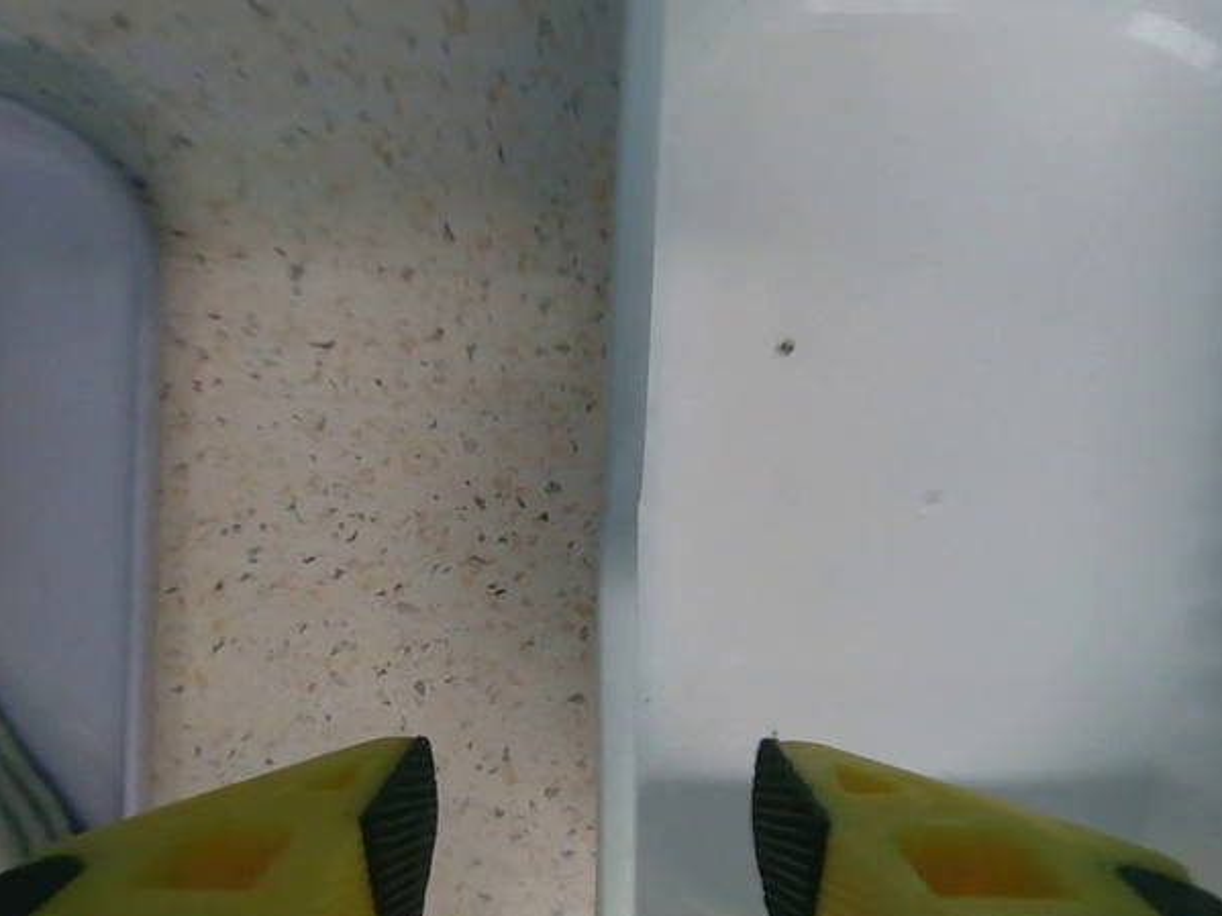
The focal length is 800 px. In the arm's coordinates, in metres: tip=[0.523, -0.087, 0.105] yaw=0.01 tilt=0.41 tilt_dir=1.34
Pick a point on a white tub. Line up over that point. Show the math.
White tub: at (921, 521)
Spot straight below the gripper: (557, 609)
Offset right in the picture ≈ 0.084 m
Offset up in the picture ≈ 0.019 m
Picture right, in the arm's axes = (cos(yaw), sin(yaw)) = (cos(0.01), sin(0.01)) = (1.000, 0.010)
Picture up, in the arm's axes = (-sin(yaw), cos(yaw)) = (-0.010, 1.000)
Move = offset right × picture right + offset up × picture up = 0.084 × (1.000, 0.010) + 0.019 × (-0.010, 1.000) = (0.084, 0.020) m
Target = tip + move = (0.523, -0.087) + (0.084, 0.020) = (0.607, -0.067) m
Length of the move = √(0.084² + 0.020²) = 0.086 m
Lined up before the move (within 0.02 m)? 0.086 ≥ 0.02, so no
